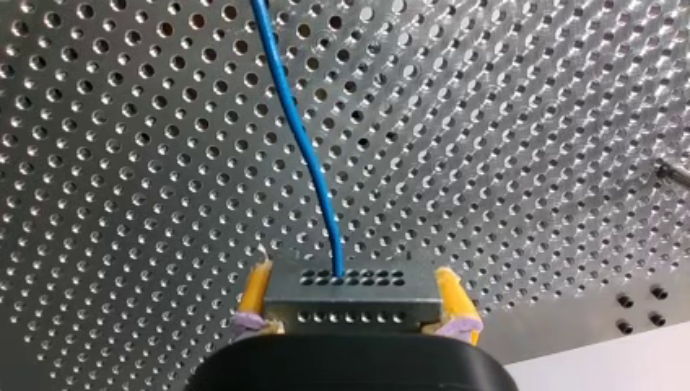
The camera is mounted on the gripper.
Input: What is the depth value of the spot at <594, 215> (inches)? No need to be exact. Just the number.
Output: 15
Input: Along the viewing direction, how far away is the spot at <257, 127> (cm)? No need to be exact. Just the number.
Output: 32
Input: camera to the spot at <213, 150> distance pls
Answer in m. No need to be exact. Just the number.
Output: 0.33
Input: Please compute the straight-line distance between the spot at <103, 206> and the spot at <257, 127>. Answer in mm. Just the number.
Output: 120
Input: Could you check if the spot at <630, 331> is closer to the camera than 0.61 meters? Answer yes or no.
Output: yes
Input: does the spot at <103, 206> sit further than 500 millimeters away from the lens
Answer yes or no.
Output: no
